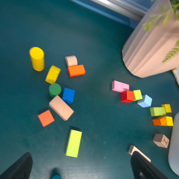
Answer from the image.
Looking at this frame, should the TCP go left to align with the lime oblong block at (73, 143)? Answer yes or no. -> Yes.
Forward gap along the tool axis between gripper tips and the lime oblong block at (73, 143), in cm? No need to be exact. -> 12 cm.
